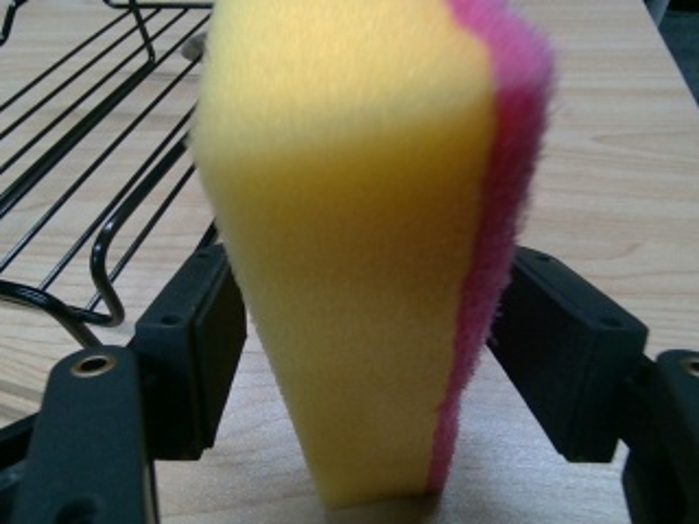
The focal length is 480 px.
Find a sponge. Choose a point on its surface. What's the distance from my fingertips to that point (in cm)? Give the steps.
Where the fingertips would meet: at (366, 289), depth ≈ 11.2 cm
Sponge: at (359, 206), depth ≈ 4.4 cm
Forward = object depth − fingertip depth = 4.4 − 11.2 = -6.8 cm
Right of the fingertips ≈ -0.6 cm
Down from the fingertips ≈ -1.2 cm
Total distance = √(forward² + right² + down²) = √((-6.8)² + (-0.6)² + (-1.2)²) = 6.9 cm
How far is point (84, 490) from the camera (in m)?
0.047
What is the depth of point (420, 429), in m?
0.083
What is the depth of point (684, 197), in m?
0.174
